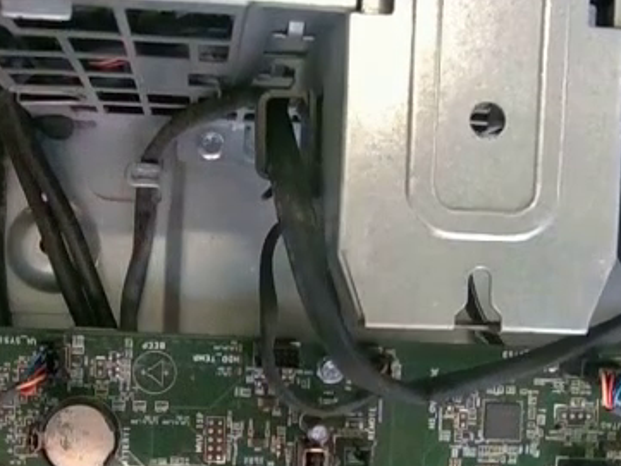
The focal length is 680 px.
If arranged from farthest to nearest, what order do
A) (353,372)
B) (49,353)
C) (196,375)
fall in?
(196,375)
(49,353)
(353,372)

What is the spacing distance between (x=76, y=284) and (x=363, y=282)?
4.44 inches

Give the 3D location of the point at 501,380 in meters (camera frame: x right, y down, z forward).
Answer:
(0.054, 0.042, 0.197)

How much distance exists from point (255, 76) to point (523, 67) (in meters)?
0.060

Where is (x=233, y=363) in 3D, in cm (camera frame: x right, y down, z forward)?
(-2.2, 3.8, 19.3)

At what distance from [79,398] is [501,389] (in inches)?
4.85

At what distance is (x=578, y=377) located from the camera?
20.9 cm

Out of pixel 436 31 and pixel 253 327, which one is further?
pixel 253 327

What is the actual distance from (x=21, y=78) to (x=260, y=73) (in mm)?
59

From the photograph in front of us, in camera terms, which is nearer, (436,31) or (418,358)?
(436,31)

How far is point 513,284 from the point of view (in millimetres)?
120

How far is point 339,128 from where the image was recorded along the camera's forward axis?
120 mm

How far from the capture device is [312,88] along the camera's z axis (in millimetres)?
136

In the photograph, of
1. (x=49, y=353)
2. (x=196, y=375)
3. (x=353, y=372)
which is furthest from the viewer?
(x=196, y=375)

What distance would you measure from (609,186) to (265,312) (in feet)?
0.337

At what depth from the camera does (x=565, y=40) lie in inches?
4.89

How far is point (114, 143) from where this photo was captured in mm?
208

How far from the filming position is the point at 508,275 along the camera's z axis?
12.0 cm

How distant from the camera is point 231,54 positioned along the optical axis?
143 millimetres

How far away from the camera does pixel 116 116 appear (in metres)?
0.201

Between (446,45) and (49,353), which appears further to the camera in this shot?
(49,353)

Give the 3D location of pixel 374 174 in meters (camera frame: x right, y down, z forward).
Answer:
(0.010, -0.009, 0.117)

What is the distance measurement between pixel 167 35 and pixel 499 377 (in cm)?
12.9
